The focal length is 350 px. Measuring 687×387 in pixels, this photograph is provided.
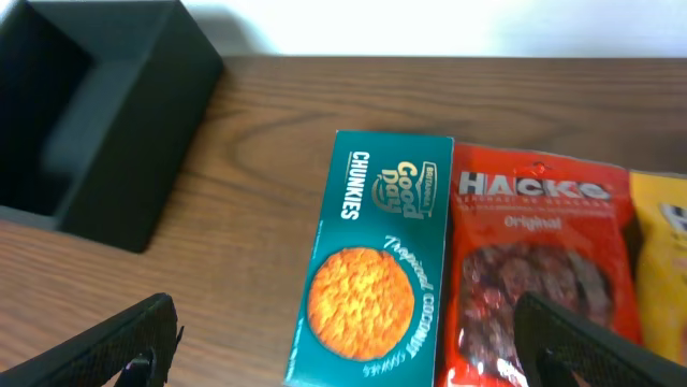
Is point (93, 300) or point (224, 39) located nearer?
point (93, 300)

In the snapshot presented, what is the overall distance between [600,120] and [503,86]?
7.2 cm

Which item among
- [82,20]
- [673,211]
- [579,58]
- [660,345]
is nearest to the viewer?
[660,345]

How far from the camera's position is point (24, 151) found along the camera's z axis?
0.34 m

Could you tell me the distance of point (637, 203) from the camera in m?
0.21

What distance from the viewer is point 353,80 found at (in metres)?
0.31

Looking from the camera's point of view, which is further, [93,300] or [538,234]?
[93,300]

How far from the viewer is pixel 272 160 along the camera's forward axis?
29.7 cm

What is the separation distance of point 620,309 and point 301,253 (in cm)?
19.5

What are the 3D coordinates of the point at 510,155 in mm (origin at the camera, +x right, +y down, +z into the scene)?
(122, -26, 248)

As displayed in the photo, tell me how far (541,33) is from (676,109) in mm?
105

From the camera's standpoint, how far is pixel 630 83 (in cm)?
25.6

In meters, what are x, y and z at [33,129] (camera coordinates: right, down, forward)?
(-0.311, -0.063, 0.349)

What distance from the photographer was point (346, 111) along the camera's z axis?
30.0cm

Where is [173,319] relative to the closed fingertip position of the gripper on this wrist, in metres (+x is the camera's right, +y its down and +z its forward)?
(-0.046, 0.000, 0.001)

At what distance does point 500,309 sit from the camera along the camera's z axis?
0.20 metres

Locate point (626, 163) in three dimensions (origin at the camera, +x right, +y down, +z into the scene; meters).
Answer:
(0.194, -0.019, 0.234)

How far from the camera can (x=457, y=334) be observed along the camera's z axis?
0.20 metres

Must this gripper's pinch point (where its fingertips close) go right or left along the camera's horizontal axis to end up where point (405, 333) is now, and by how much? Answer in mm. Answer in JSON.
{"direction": "right", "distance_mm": 35}

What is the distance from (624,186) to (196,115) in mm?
335

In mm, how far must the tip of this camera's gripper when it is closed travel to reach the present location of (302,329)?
114

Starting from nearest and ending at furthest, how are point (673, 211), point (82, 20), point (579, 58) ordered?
1. point (673, 211)
2. point (579, 58)
3. point (82, 20)

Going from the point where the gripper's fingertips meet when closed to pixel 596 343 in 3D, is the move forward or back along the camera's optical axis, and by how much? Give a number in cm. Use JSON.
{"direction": "back", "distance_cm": 2.9}

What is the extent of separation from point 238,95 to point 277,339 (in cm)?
22.2

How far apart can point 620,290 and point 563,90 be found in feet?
0.51

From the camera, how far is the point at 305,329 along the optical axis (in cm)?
19.8
